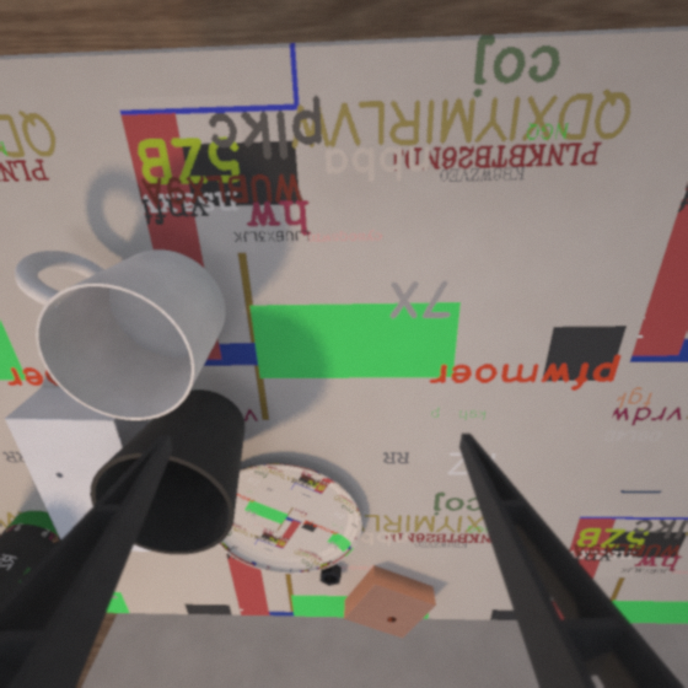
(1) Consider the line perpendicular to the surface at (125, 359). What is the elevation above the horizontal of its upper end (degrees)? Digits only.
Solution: 3
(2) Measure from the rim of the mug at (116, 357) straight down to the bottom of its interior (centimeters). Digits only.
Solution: 7
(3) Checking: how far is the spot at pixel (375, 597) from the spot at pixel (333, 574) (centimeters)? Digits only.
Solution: 4
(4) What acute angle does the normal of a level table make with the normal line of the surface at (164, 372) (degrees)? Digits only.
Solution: 87
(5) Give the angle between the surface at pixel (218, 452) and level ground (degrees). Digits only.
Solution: 81
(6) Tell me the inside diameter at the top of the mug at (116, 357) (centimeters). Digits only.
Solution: 8
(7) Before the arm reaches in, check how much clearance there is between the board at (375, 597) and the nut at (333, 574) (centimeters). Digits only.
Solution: 2
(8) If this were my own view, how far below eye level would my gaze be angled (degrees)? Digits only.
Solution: 62
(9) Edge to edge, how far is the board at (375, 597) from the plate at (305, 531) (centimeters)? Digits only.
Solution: 4
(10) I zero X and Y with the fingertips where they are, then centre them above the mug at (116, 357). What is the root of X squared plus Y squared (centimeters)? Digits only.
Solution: 12
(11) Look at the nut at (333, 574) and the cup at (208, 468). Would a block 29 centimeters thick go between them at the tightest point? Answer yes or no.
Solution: no
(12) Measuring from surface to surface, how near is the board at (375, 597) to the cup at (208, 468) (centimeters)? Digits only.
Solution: 18
